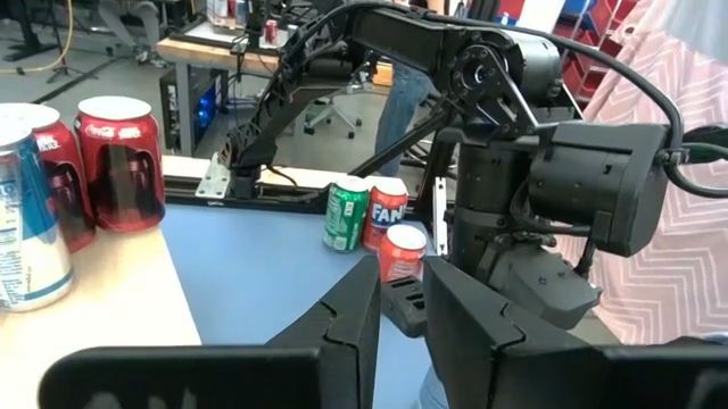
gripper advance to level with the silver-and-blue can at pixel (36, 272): 12.8 cm
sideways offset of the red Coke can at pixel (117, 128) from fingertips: left: 21.9 cm
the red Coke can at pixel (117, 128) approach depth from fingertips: 21.0 cm
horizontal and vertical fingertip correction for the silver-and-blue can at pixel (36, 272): left: 24.3 cm, down: 7.4 cm
